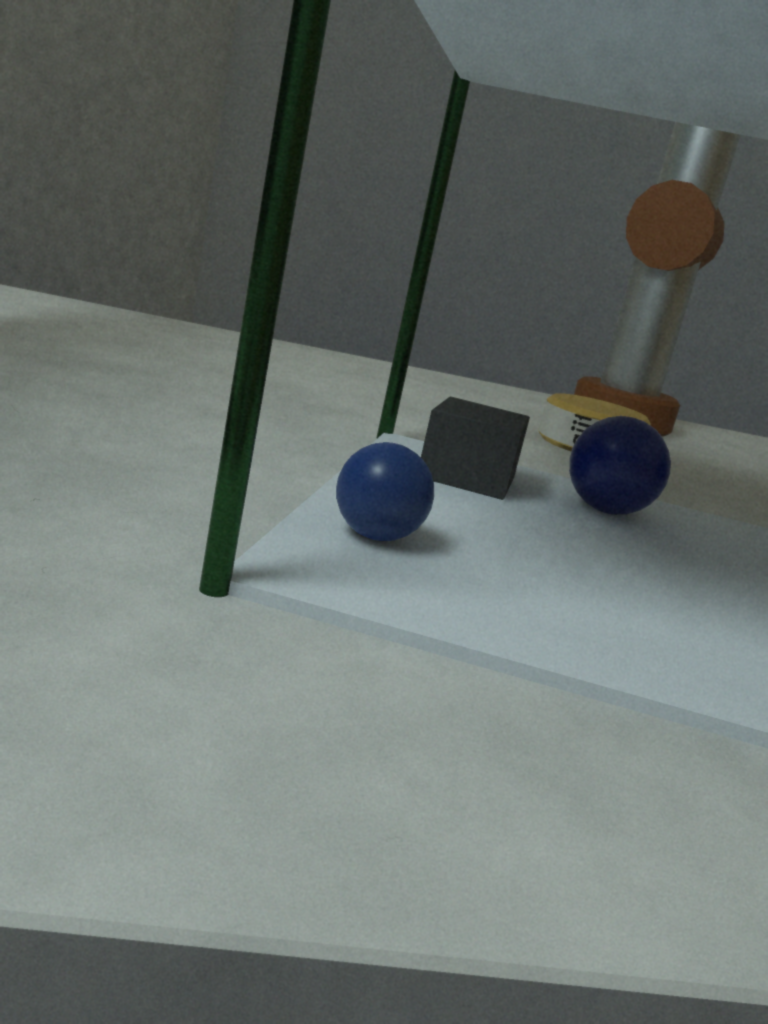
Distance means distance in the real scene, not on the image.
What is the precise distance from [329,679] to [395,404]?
34.4cm

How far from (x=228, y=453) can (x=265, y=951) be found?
0.551 feet

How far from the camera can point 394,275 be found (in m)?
4.187

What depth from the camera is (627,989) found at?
185 mm

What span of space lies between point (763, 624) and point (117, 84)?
422.7 centimetres

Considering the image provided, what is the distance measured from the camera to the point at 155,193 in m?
4.313

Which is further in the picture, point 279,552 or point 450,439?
point 450,439

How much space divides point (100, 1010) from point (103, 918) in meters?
0.020

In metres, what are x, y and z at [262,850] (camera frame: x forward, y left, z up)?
(0.199, 0.027, -0.075)

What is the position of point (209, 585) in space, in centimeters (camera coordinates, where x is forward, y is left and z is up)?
(31.7, 6.1, -2.6)

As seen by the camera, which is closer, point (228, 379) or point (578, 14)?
point (578, 14)

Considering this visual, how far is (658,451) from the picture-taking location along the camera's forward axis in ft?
1.630

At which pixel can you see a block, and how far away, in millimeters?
[474, 446], 499 millimeters

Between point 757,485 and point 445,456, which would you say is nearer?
point 445,456

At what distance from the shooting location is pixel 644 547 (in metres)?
0.473

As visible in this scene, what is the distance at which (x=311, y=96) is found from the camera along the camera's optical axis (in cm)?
27.2

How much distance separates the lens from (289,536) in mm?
376

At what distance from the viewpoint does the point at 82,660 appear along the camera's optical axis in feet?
0.850
